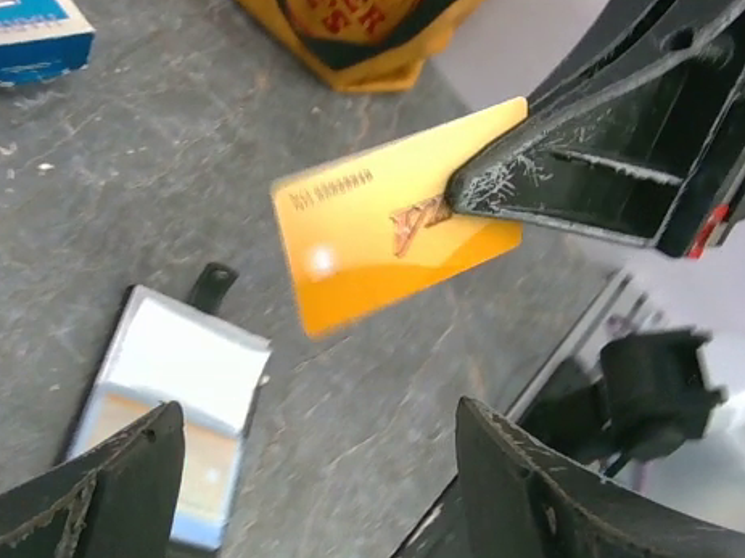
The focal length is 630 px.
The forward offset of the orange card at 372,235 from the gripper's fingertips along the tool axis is 6 centimetres.
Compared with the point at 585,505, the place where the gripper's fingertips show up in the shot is higher.
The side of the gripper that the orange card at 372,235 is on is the right.
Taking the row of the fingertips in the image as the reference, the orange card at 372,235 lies above it.
